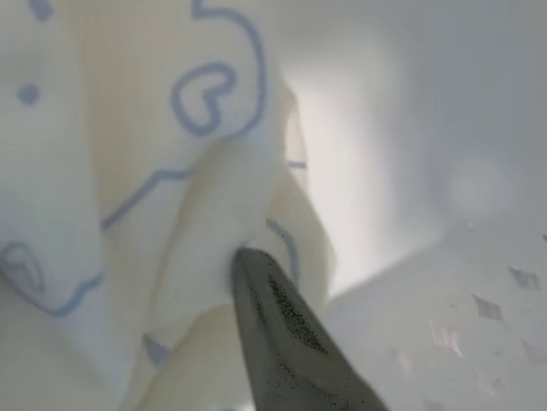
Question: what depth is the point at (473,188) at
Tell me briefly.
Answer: In this image, the depth of the point at (473,188) is roughly 0.163 m.

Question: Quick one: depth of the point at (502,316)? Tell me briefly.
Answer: The distance from the camera to the point at (502,316) is 0.151 m.

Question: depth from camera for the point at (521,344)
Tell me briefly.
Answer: In camera coordinates, the point at (521,344) has a depth of 0.147 m.

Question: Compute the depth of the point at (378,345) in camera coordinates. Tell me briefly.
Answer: Looking through the camera, the point at (378,345) is about 0.163 m away.

